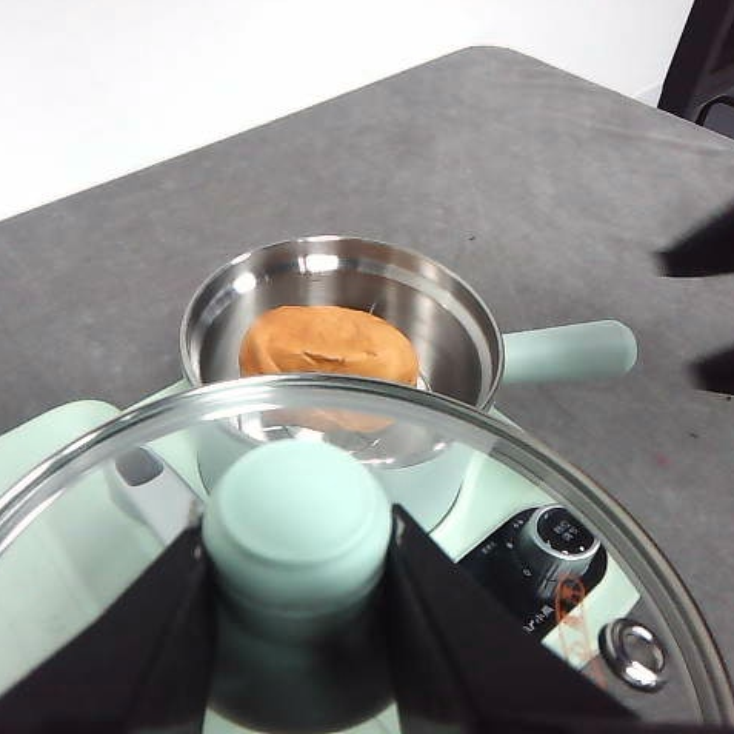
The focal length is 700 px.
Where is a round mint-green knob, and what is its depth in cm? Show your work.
Pixel: (296, 525)
Edge pixels: (203, 519), (385, 551)
Apparent size = sqrt((385 - 203)^2 + (551 - 519)^2) = 185 px
Real size ≈ 3.0 cm
Distance = focal length * real size / apparent size = 700 * 3.0 / 185 = 11.4 cm
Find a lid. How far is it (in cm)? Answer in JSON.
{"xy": [83, 553], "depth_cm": 31.7}
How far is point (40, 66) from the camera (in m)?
0.588
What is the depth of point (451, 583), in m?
0.091
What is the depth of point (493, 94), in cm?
83.6
